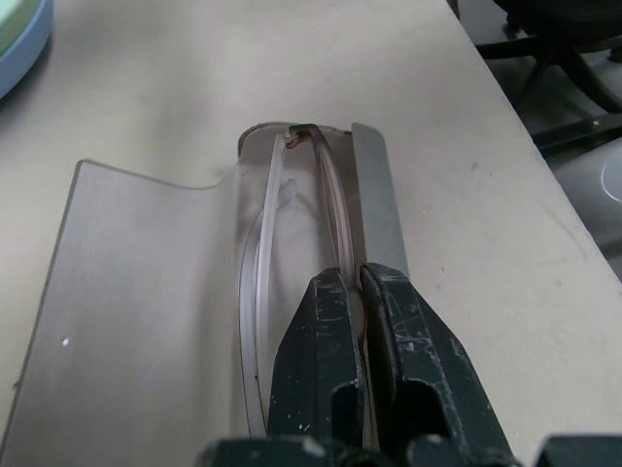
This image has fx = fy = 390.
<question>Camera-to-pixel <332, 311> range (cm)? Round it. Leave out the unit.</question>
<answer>8</answer>
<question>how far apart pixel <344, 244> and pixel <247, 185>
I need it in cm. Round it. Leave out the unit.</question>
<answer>6</answer>
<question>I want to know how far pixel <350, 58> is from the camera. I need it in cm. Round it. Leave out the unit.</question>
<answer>20</answer>
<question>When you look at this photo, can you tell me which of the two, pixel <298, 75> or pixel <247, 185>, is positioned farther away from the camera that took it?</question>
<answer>pixel <298, 75></answer>
